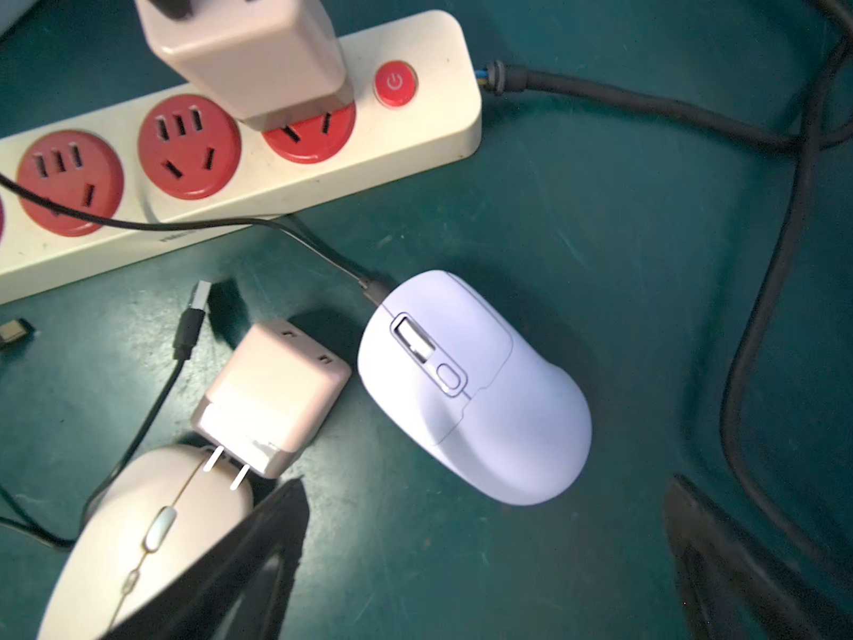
Q: If the adapter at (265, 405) is pushed straight away from the power strip, which way does the adapter slide in the image, left or right?
A: Left
Q: If the photo is revealed on screen with a downward wipe, which of the adapter or the power strip shows up first?
A: The power strip
Q: If the power strip is nudged a bit to the right in the camera view, does the horizontal gap between it and the adapter shrink?
A: No
